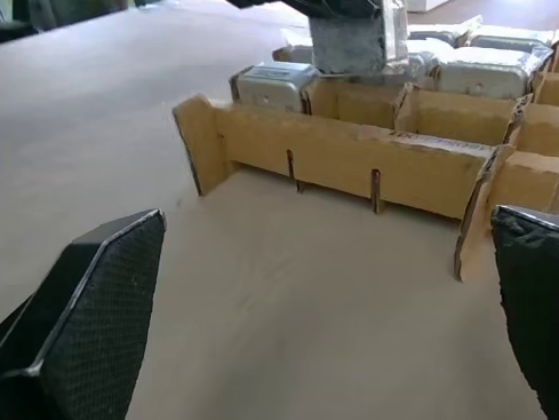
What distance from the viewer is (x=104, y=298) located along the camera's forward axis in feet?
0.233

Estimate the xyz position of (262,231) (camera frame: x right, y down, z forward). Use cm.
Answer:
(-0.8, 1.0, 20.6)

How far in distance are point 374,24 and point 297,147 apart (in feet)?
0.218

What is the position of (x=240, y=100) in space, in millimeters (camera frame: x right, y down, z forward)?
(-21, -60, 243)

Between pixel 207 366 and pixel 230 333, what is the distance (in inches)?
0.60

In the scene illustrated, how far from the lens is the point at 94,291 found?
0.068m

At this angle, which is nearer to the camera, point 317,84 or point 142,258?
point 142,258

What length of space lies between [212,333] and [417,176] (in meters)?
0.106

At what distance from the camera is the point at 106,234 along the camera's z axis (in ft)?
0.264

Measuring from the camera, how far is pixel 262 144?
0.235 m

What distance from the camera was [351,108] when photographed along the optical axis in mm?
224

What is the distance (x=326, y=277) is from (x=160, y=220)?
92mm

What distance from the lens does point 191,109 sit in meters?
0.226

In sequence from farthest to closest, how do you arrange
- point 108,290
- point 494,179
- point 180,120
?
point 180,120 → point 494,179 → point 108,290

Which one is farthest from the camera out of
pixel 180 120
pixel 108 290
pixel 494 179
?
pixel 180 120

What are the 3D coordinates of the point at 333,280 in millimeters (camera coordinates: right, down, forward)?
(21, 27, 175)

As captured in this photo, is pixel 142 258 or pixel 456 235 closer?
pixel 142 258

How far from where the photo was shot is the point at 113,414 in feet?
0.238

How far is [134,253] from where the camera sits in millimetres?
85

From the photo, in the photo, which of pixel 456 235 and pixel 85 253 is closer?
pixel 85 253

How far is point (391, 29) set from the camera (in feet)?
0.656

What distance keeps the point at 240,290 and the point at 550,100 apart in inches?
6.99

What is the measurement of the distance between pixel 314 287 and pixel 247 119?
0.101 meters
